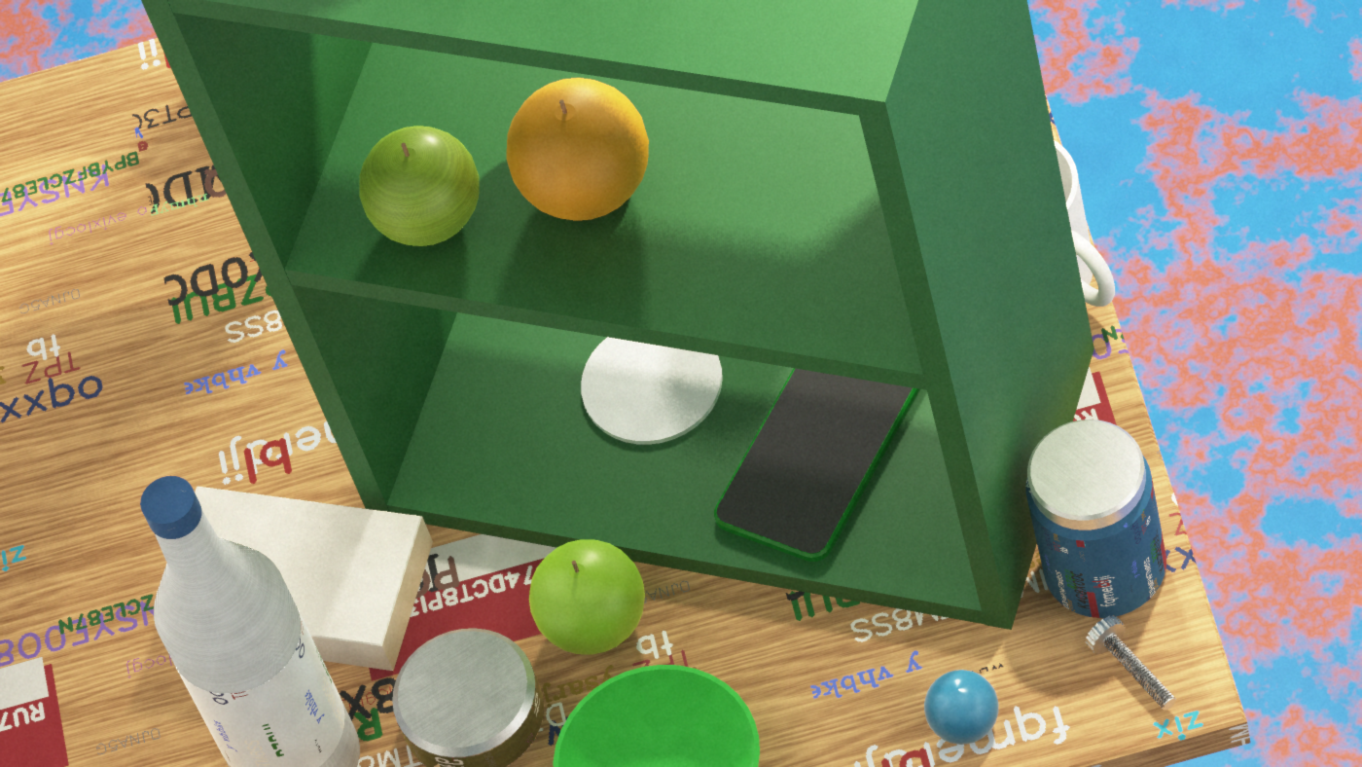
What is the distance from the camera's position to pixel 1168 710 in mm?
2912

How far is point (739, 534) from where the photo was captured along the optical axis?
3000 mm

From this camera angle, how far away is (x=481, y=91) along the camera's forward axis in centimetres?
288.0

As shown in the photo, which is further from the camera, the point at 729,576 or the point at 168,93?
the point at 168,93

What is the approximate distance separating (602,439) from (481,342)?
0.357 feet

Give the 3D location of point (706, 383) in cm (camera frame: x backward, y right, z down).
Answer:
(-305.9, 1.6, 0.0)

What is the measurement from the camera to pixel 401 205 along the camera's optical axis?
2.79m

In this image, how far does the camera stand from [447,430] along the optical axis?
3078 mm

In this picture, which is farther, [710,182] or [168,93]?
[168,93]

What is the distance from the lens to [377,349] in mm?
3000

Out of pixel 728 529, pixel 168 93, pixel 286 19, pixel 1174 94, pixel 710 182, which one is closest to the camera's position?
pixel 286 19

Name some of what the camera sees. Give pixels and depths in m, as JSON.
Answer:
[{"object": "ball", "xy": [961, 707], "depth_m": 2.890}, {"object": "phone", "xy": [811, 461], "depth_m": 3.012}]

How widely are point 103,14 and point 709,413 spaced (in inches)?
59.84

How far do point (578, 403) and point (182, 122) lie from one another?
0.36 metres

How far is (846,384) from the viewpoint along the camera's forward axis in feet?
9.96

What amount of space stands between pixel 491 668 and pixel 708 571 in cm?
14.5

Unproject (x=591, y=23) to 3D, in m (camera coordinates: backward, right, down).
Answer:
(-2.563, -0.045, -0.181)

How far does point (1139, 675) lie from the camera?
9.546 feet
